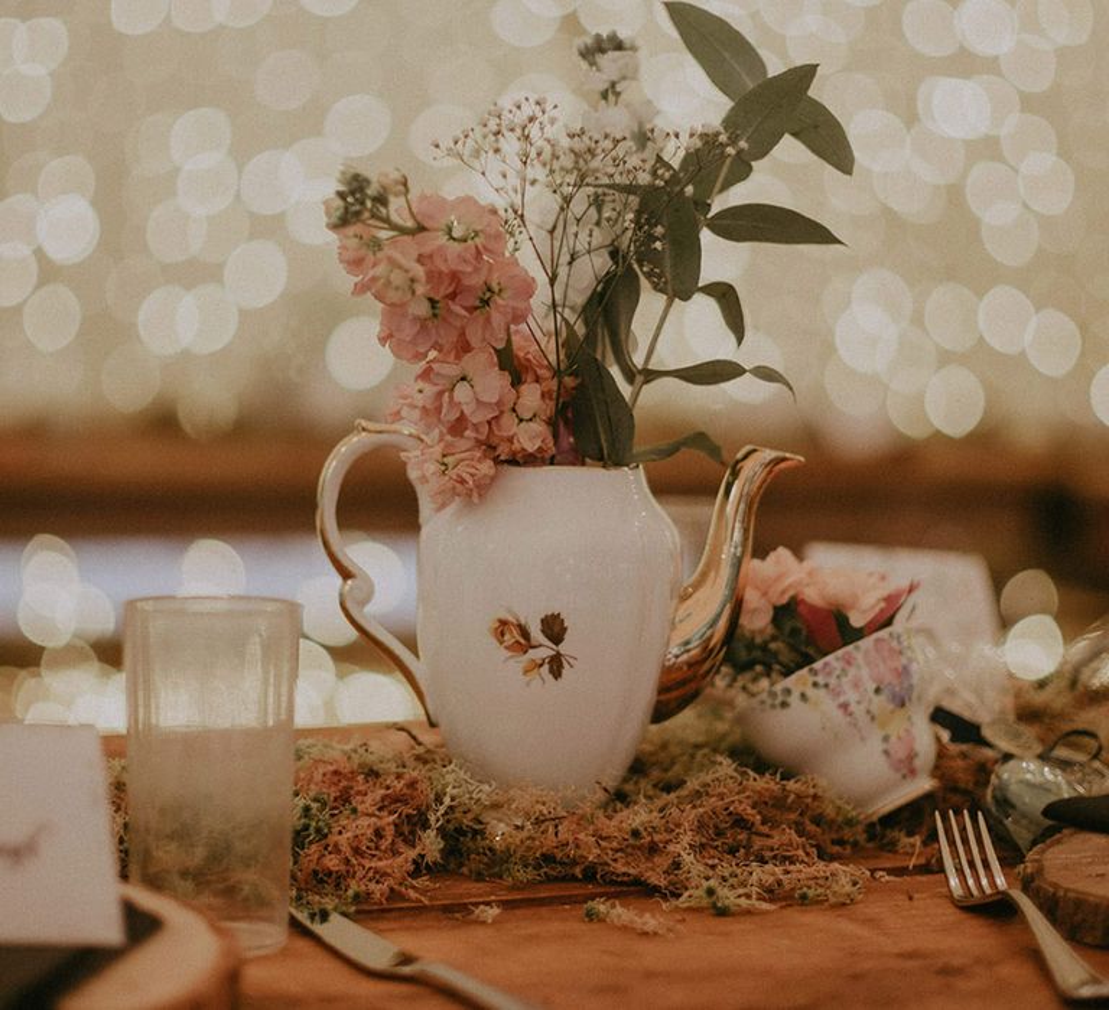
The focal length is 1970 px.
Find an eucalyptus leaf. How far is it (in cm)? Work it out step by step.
Pixel: (768, 225)
Edges: (708, 220), (842, 243)
Span in the image = √((842 − 708)² + (243 − 220)²) = 136 px
Physical span ≈ 6.3 cm
Depth = focal length × physical span ÷ span in the image = 1970 × 6.3 ÷ 136 = 91.3 cm
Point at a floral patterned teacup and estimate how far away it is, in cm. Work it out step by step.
Pixel: (854, 722)
Edges: (745, 738), (930, 709)
Span in the image = √((930 − 745)² + (738 − 709)²) = 187 px
Physical span ≈ 8.8 cm
Depth = focal length × physical span ÷ span in the image = 1970 × 8.8 ÷ 187 = 92.7 cm
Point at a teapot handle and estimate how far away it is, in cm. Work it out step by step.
Pixel: (345, 563)
Edges: (354, 427), (432, 725)
Span in the image = √((432 − 354)² + (725 − 427)²) = 308 px
Physical span ≈ 14.4 cm
Depth = focal length × physical span ÷ span in the image = 1970 × 14.4 ÷ 308 = 92.1 cm
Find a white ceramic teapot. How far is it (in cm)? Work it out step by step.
Pixel: (555, 612)
Edges: (347, 616), (741, 599)
Span in the image = √((741 − 347)² + (616 − 599)²) = 394 px
Physical span ≈ 17.9 cm
Depth = focal length × physical span ÷ span in the image = 1970 × 17.9 ÷ 394 = 89.5 cm
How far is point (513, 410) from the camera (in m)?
0.891
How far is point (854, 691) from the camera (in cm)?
92.4
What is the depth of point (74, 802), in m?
0.688
